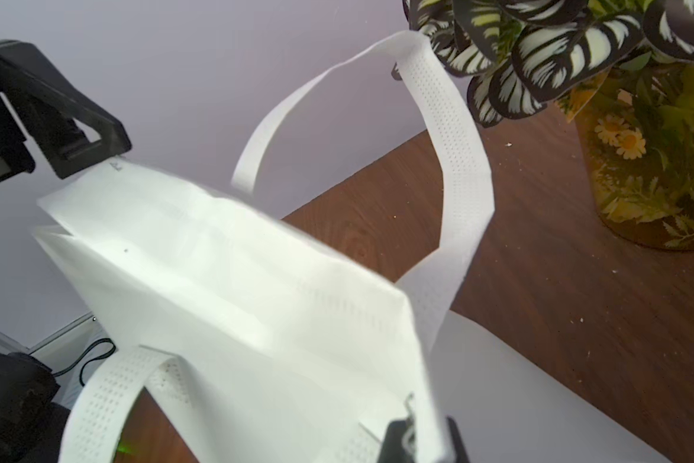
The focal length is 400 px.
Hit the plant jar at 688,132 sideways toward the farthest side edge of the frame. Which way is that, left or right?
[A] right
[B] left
B
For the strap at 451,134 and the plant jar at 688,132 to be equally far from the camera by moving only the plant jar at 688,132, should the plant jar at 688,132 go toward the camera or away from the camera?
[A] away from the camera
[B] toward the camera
B
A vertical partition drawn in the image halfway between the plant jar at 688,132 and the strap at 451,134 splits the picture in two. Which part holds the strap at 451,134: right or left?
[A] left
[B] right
A
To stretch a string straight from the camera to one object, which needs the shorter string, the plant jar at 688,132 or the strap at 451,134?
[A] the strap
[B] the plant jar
A
